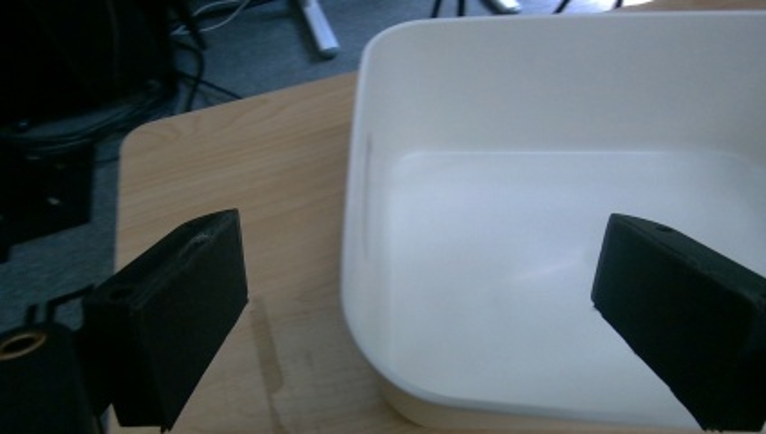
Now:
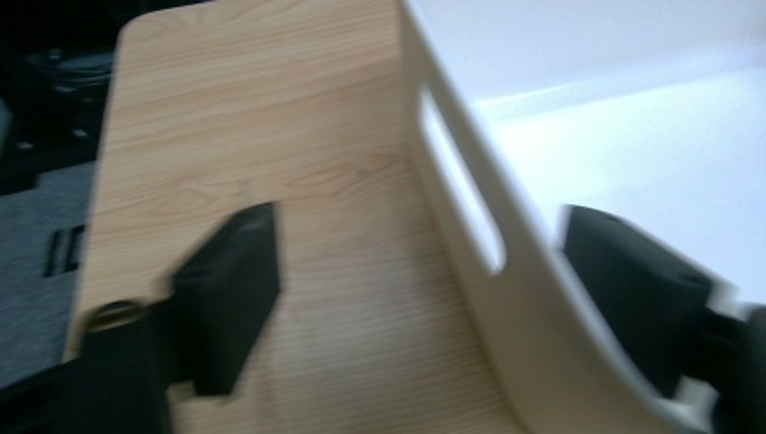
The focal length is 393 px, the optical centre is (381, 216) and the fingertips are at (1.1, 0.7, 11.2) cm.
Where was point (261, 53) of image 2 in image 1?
[256, 161]
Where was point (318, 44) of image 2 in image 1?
[309, 149]
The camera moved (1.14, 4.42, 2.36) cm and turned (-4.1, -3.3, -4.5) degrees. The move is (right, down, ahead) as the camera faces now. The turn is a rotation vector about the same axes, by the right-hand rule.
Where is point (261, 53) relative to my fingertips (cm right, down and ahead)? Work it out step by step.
In image 1: (256, 161)
Lens distortion: small
With the camera's turn undone = (256, 161) rotated by (4.1, 3.3, 4.5) degrees = (285, 124)
Disparity in y = 124 - 53 = 71 px
Pixels from centre = 124 - 216 = -92 px
Depth = (focal length × move down - pixels from centre × move ahead) / disparity = (393 × 4.42 - (-92) × 2.36) / 71 = (1737.06 - (-217.12)) / 71 = 1954.18 / 71 = 27.5 cm
Right of the camera = (x - centre x) × depth / focal length = (261 - 381) × 27.5 / 393 = -8.4 cm
Down from the camera = (y - centre y) × depth / focal length = (53 - 216) × 27.5 / 393 = -11.4 cm
Offset = (right, down, depth) - fingertips = (-8.4, -11.4, 27.5) - (1.1, 0.7, 11.2) = (-9.5, -12.1, 16.3) cm
Would the fingertips close on that exact spot? no
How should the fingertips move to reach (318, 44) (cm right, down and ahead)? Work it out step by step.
In image 1: (309, 149)
Lens distortion: small
With the camera's turn undone = (309, 149) rotated by (4.1, 3.3, 4.5) degrees = (338, 116)
Disparity in y = 116 - 44 = 72 px
Pixels from centre = 116 - 216 = -100 px
Depth = (focal length × move down - pixels from centre × move ahead) / disparity = (393 × 4.42 - (-100) × 2.36) / 72 = (1737.06 - (-236)) / 72 = 1973.06 / 72 = 27.4 cm
Right of the camera = (x - centre x) × depth / focal length = (318 - 381) × 27.4 / 393 = -4.4 cm
Down from the camera = (y - centre y) × depth / focal length = (44 - 216) × 27.4 / 393 = -12.0 cm
Offset = (right, down, depth) - fingertips = (-4.4, -12.0, 27.4) - (1.1, 0.7, 11.2) = (-5.5, -12.7, 16.2) cm
Would the fingertips close on that exact spot? no
